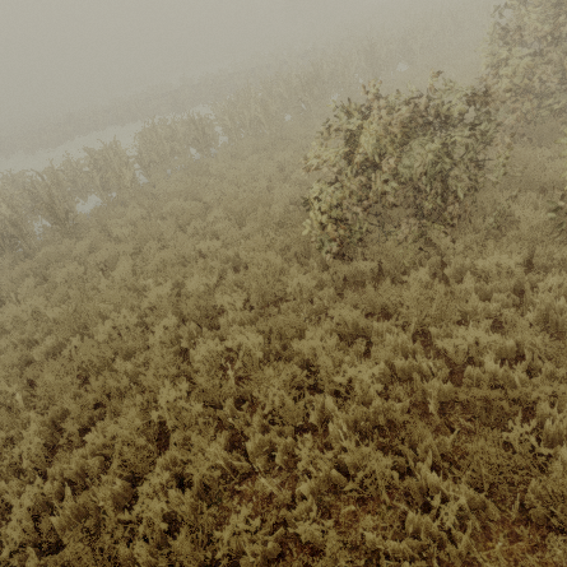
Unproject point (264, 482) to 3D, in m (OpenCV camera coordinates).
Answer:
(-0.20, 1.89, 4.18)

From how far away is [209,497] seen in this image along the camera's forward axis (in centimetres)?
462

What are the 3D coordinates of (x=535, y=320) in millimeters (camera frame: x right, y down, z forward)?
(3003, 408, 5127)

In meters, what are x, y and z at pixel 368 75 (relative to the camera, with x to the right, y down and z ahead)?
(3.76, -9.22, 17.32)

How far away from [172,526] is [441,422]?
3017mm

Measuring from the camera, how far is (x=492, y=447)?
374 cm

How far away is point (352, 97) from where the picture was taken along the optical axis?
15382mm

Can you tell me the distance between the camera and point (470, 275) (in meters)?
5.79

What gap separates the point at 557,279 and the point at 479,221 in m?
1.89

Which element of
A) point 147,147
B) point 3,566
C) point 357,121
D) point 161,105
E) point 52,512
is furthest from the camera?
point 161,105

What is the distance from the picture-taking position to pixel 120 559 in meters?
4.12

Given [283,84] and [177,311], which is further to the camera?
[283,84]

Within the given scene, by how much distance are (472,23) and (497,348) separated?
20294 mm

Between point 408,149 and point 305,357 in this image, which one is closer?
point 305,357

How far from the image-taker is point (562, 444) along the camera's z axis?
162 inches

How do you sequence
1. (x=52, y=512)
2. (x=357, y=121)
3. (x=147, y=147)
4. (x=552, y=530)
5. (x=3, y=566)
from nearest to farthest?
(x=552, y=530)
(x=3, y=566)
(x=52, y=512)
(x=357, y=121)
(x=147, y=147)

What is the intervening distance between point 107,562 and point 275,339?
3064 millimetres

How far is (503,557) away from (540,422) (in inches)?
53.3

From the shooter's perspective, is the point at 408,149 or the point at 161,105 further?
the point at 161,105

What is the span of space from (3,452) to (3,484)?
364 millimetres

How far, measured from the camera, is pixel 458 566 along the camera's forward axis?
11.8 feet

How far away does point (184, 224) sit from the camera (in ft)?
32.0

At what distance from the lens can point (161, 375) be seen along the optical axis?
5.94 m
